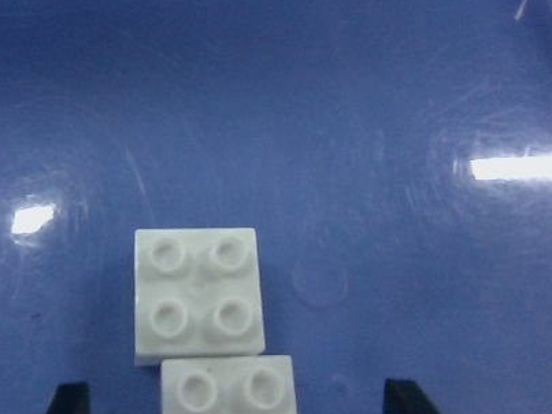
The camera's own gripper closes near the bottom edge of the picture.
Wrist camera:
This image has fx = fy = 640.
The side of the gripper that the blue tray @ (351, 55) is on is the right.
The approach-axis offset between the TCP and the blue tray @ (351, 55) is 0.069m.
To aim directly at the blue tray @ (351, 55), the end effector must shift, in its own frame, up.
